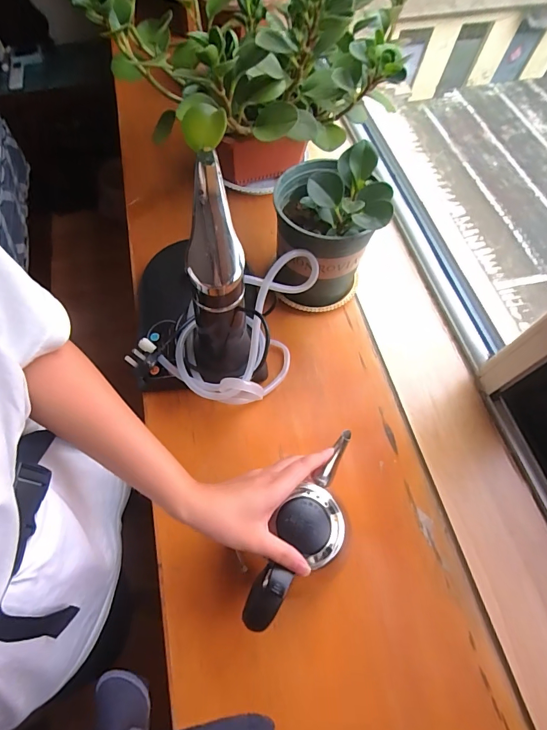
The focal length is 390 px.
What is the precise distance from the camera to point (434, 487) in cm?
54.4

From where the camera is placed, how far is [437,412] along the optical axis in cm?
59.5

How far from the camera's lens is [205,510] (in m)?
0.338

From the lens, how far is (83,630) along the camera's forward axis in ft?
1.395

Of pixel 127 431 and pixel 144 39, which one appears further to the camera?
pixel 144 39

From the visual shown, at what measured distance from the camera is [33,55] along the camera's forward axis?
1.512m

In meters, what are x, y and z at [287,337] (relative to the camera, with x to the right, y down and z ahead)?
(0.018, -0.041, 0.635)

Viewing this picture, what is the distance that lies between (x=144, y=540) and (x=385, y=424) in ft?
2.847

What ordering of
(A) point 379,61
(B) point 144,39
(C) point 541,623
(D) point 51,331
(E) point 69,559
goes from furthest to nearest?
(B) point 144,39 → (A) point 379,61 → (C) point 541,623 → (E) point 69,559 → (D) point 51,331

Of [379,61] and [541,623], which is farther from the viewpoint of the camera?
[379,61]

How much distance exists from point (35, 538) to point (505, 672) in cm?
53.0

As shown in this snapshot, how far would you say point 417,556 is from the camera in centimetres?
50.3

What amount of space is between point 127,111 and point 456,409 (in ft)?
3.056

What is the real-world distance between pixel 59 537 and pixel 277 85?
592 mm

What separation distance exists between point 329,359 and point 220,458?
0.225 m

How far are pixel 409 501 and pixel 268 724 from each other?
0.328 meters

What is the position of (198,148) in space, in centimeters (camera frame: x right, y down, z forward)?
(-9.7, -26.6, 48.2)

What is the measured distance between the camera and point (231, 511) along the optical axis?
1.118ft

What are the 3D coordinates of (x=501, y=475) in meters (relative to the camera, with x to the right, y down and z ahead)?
(0.303, 0.153, 0.555)

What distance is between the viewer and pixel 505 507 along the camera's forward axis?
532mm

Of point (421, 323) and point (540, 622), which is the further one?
point (421, 323)

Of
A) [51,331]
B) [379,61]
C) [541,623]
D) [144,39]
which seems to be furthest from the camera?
[144,39]

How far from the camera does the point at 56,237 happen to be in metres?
1.779
